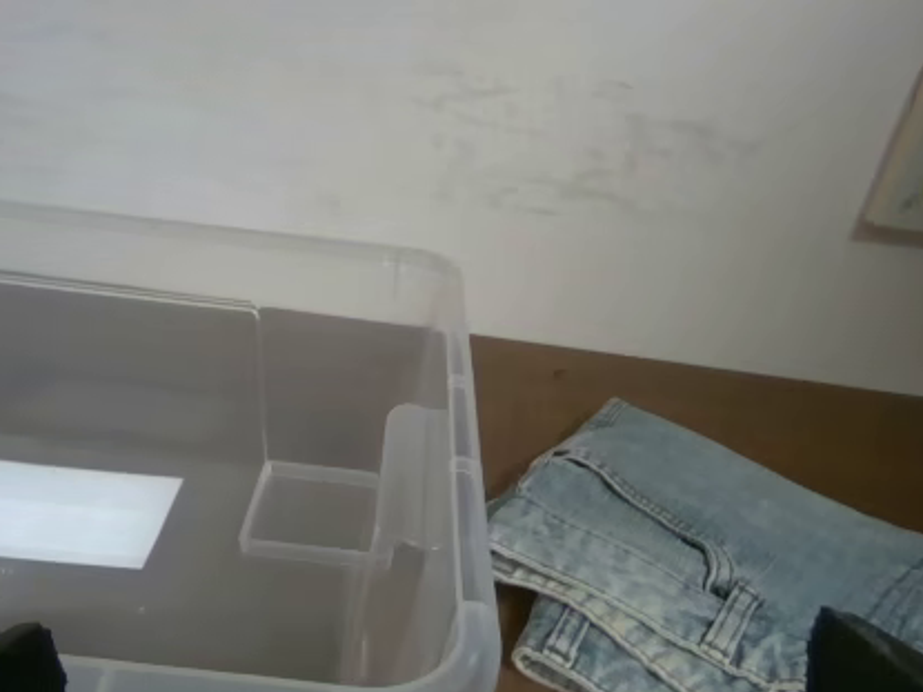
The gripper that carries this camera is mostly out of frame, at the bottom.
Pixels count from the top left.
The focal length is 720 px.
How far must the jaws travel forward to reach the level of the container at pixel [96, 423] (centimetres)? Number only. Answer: 29.1
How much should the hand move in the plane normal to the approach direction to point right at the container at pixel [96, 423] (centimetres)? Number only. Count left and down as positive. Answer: [17.6, 11.1]
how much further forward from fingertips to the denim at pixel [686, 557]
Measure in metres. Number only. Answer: 0.214
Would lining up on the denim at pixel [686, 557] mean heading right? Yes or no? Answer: yes
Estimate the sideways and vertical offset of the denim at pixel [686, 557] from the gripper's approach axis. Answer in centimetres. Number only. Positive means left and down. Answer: [-13.5, 14.4]
